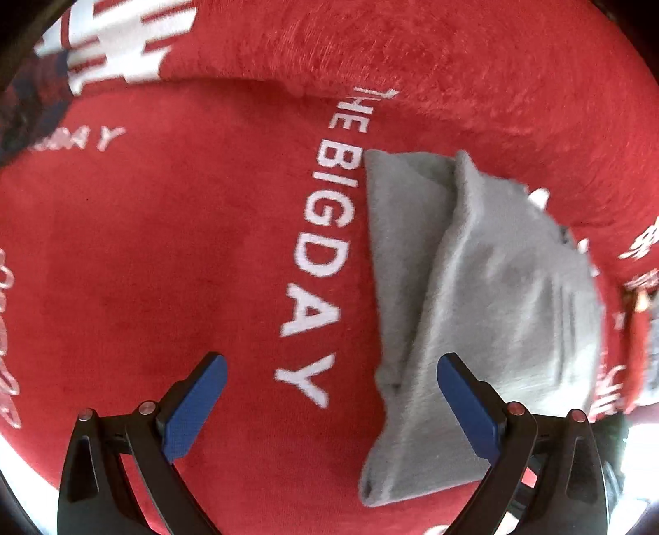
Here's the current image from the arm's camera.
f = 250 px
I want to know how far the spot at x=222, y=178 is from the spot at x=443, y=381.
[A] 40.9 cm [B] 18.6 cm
B
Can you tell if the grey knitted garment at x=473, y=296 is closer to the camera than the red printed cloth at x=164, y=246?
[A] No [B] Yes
A
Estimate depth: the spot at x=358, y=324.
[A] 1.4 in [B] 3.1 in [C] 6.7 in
C
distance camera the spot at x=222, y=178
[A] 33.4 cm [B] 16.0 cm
B
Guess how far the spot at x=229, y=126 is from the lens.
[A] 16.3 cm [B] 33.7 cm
A
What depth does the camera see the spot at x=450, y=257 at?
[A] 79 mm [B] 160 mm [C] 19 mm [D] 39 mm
B
